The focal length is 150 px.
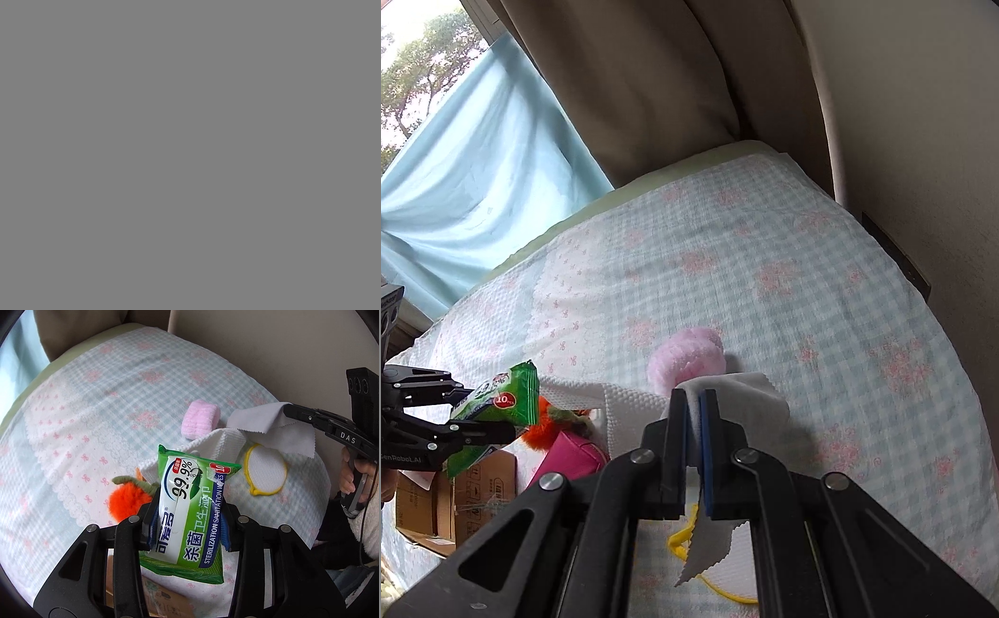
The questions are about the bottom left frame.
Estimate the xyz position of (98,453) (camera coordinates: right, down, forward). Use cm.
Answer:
(-16.6, -0.1, 22.7)

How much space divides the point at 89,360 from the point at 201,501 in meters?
0.46

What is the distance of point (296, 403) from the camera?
0.43 m

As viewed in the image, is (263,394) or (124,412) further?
(263,394)

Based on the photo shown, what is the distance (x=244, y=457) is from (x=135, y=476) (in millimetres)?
207

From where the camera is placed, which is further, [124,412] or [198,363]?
[198,363]

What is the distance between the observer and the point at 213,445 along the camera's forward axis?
20.1cm

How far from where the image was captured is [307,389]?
0.36 metres

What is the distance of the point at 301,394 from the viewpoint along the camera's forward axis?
393 mm

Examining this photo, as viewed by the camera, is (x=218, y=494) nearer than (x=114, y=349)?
Yes

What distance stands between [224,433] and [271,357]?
1.438ft

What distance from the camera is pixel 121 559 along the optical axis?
46mm

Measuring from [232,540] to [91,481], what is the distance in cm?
24.6

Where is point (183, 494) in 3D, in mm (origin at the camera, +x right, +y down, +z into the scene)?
(-4, 25, 93)

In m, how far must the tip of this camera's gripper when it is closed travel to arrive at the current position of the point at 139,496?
0.08

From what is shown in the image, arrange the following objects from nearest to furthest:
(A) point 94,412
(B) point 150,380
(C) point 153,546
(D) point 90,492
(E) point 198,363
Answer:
(C) point 153,546
(D) point 90,492
(A) point 94,412
(B) point 150,380
(E) point 198,363

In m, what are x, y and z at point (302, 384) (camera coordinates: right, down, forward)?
(0.405, -0.257, 0.363)

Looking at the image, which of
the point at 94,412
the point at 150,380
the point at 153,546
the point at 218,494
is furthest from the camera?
the point at 150,380

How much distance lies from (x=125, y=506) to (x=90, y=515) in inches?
4.15

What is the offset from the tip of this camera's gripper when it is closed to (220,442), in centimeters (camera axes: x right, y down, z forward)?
(4.3, -5.2, 7.1)

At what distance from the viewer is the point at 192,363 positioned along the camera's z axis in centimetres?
33.3

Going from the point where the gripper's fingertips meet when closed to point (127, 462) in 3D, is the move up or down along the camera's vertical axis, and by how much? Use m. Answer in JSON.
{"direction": "up", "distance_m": 0.022}

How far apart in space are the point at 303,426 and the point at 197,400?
18.4 centimetres

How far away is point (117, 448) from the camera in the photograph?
23.9 cm

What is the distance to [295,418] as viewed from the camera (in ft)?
0.49

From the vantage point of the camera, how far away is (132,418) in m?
0.26

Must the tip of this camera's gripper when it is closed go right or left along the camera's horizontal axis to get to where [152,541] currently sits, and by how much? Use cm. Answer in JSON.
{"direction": "left", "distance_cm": 2.1}
